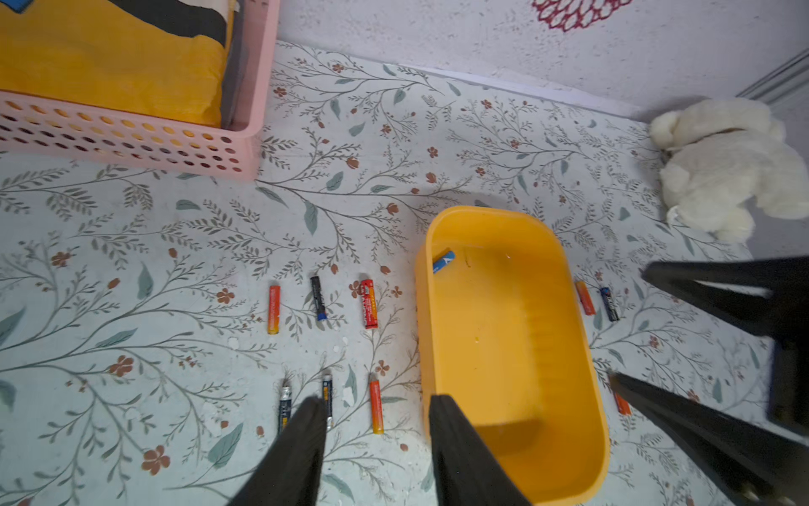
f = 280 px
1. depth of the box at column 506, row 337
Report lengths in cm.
Around 32.3 cm.
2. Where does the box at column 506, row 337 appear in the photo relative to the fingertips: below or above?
The box at column 506, row 337 appears above the fingertips in the photo.
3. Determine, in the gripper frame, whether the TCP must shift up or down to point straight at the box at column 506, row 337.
Move the gripper down.
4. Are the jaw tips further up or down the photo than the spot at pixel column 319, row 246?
In the photo, the jaw tips appear further down.
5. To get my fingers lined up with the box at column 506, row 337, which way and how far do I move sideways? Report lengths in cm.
Maybe 13.8 cm right.
